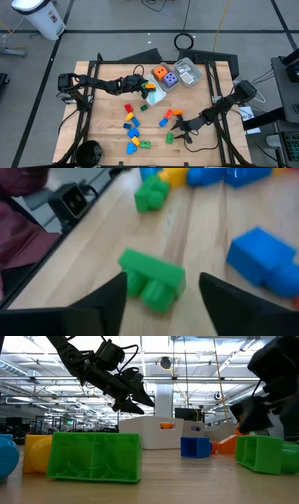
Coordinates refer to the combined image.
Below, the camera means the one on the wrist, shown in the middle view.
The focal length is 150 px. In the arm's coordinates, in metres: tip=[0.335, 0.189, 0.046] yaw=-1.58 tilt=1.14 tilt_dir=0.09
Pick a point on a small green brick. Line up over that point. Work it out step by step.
Small green brick: at (152, 277)
Going straight down, the gripper lands at: (170, 297)
Gap right in the image ≈ -0.013 m
Gap up in the image ≈ 0.015 m
Image right, in the arm's axes = (cos(yaw), sin(yaw)) = (cos(-1.58), sin(-1.58)) = (-0.009, -1.000)
Image up, in the arm's axes = (-sin(yaw), cos(yaw)) = (1.000, -0.009)
Move = gap right × image right + gap up × image up = -0.013 × (-0.009, -1.000) + 0.015 × (1.000, -0.009) = (0.015, 0.013) m
Target = tip + move = (0.335, 0.189) + (0.015, 0.013) = (0.350, 0.202) m
Length of the move = √(0.015² + 0.013²) = 0.01985 m
Lined up to begin with (within 0.02 m)? 0.01985 < 0.02, so yes
